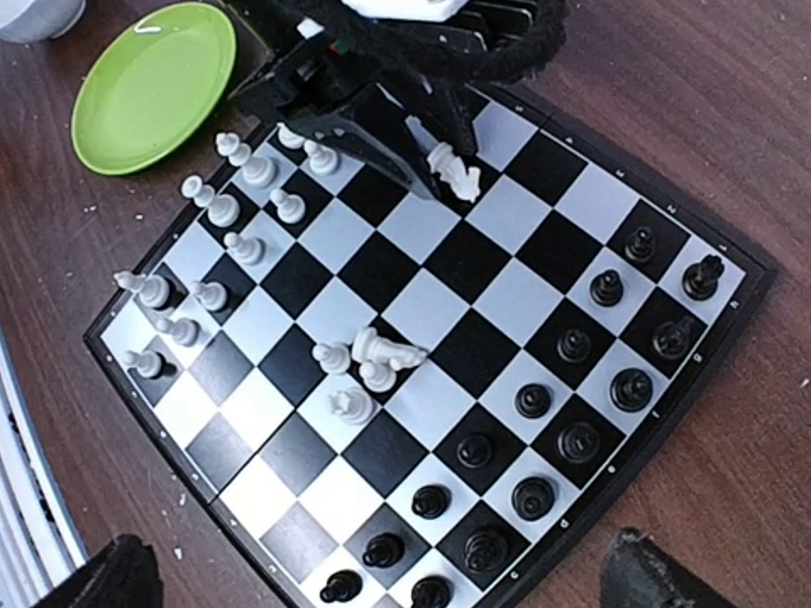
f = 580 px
Q: How much should the claw move across and up or down to aim at the green plate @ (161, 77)? Tell me briefly.
A: Shift 15.9 cm left and 5.5 cm up.
Q: Does the white pawn @ (288, 204) appear on the left or right relative to the tool tip? Tell me briefly.
A: Left, judging by the image.
Q: If the jaws kept going straight ahead, would they pass within 3.7 cm of the board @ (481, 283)?
A: No
Q: Estimate depth: the green plate. Tell me briefly.
A: It's roughly 40.1 cm from the lens.
Q: Along the gripper's forward direction, how far do the fingertips have left to the board? Tell me briefly.
A: 18.1 cm.
